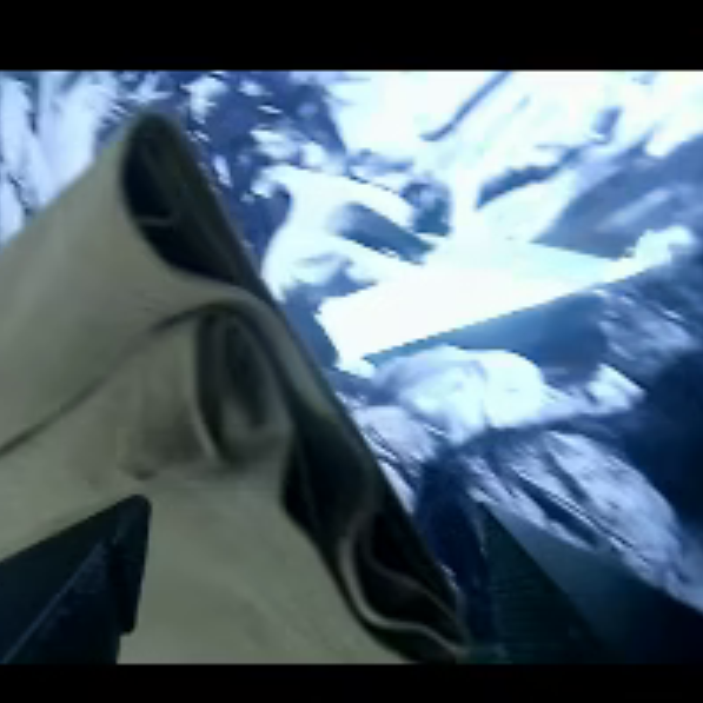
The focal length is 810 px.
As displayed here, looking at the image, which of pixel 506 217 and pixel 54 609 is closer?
pixel 54 609

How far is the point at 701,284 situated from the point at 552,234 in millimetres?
30

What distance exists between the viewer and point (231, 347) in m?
0.233

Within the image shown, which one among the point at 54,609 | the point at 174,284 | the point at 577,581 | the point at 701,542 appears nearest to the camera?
the point at 54,609

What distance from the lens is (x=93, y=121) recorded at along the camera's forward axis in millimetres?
229

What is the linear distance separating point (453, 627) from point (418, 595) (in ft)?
0.047

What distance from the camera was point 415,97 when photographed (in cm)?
17.9

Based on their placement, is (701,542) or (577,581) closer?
(577,581)

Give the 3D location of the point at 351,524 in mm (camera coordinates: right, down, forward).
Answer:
(0, 51, 236)

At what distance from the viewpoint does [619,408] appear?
185 mm

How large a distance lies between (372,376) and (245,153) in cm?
6.6

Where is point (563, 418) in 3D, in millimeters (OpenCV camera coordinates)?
(49, 16, 193)

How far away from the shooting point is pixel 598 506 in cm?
19.9

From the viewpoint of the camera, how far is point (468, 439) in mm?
210

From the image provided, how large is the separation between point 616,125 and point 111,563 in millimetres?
128

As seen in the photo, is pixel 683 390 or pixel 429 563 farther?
pixel 429 563

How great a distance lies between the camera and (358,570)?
239 mm

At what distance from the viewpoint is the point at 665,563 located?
0.196 m

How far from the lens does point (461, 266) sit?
19.0 centimetres

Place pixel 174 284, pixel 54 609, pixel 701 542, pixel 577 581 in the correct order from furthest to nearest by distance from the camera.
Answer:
pixel 174 284 → pixel 701 542 → pixel 577 581 → pixel 54 609

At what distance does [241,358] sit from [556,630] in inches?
4.59

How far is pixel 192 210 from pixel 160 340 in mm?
43

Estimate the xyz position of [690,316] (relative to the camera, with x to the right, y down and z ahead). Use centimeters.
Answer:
(6.8, -0.7, 16.9)
